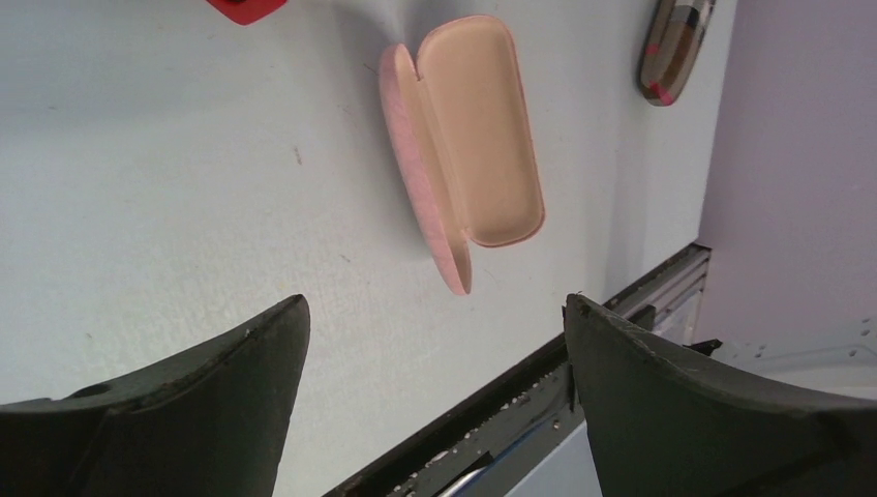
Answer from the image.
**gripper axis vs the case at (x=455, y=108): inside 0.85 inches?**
No

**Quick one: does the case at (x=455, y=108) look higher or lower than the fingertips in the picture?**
Higher.

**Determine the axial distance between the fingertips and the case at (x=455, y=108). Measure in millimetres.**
Approx. 179 millimetres.

